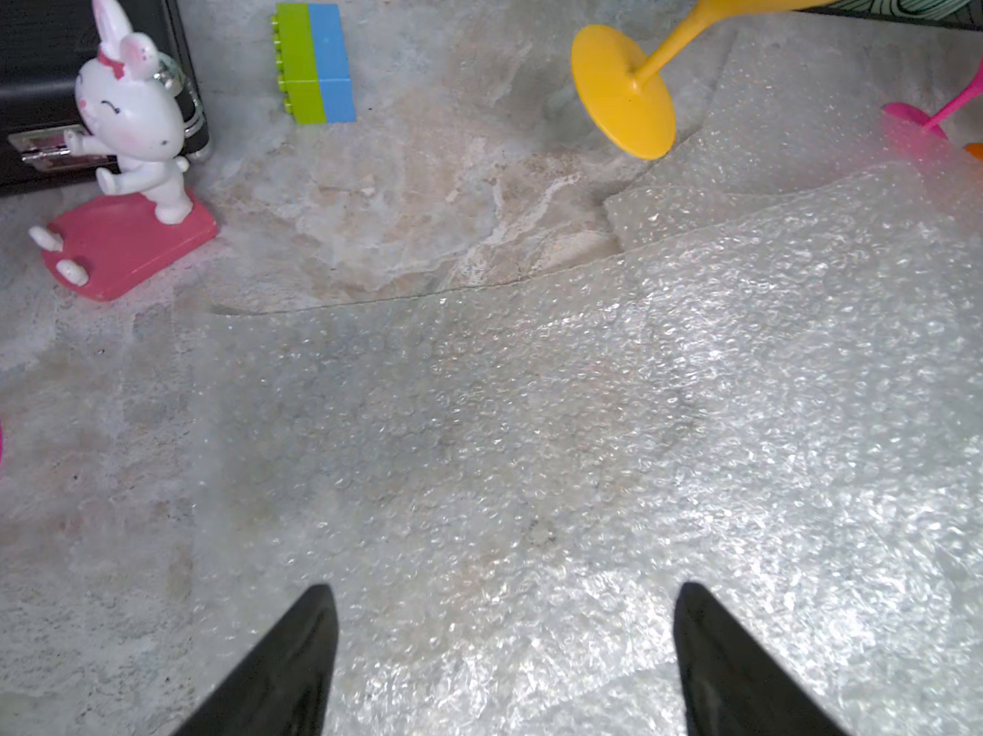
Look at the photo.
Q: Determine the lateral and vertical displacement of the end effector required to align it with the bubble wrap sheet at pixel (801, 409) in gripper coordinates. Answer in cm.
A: To center the bubble wrap sheet at pixel (801, 409) on the tool axis, the gripper moves 19cm right and 8cm down.
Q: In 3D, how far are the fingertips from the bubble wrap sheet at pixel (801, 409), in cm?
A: The Euclidean distance from the gripper fingertips to the bubble wrap sheet at pixel (801, 409) is 27cm.
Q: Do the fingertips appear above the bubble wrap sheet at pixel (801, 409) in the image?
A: No.
